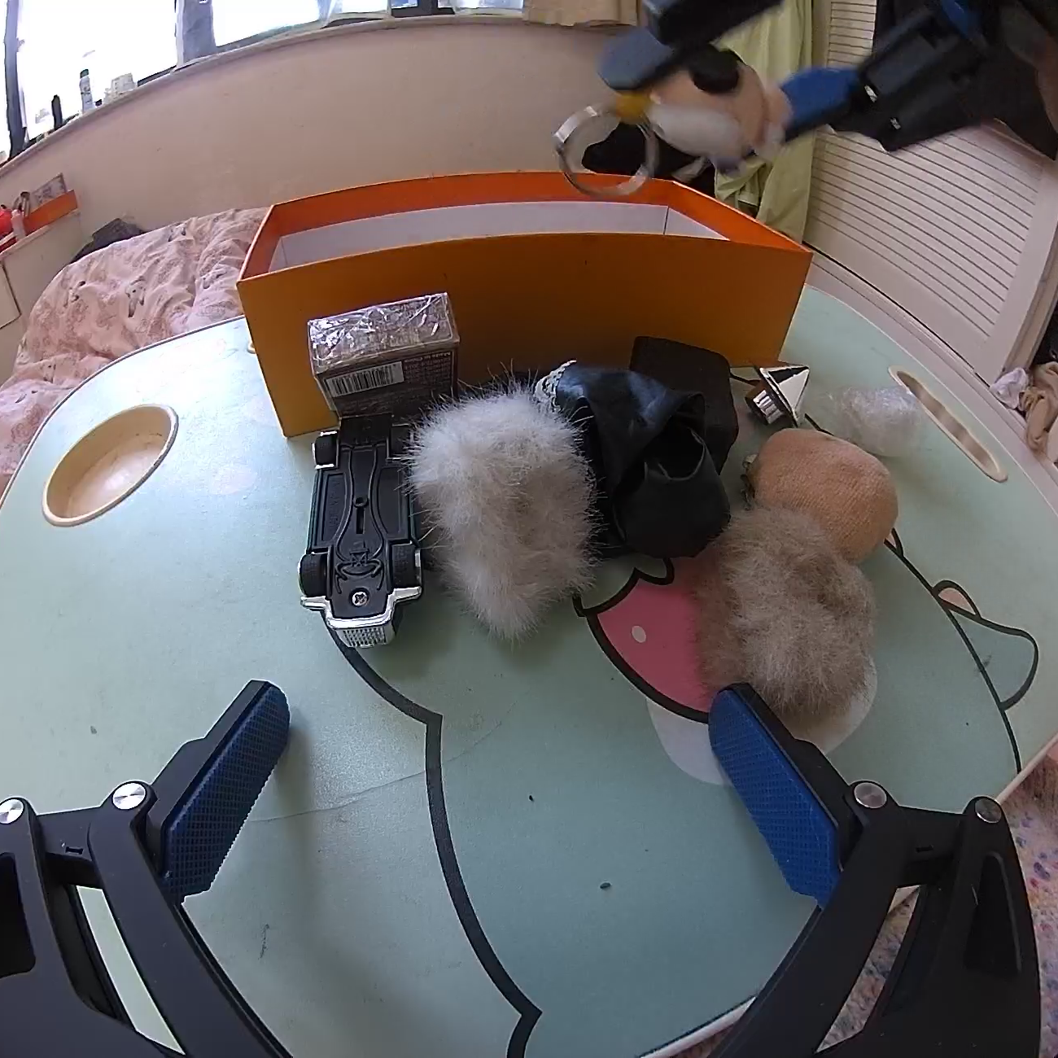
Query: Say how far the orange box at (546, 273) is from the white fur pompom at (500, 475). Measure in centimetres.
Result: 9.4 centimetres
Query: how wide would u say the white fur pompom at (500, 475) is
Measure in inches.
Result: 1.6 inches
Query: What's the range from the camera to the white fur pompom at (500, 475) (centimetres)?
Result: 10.2 centimetres
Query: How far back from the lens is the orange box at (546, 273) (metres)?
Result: 0.152 metres
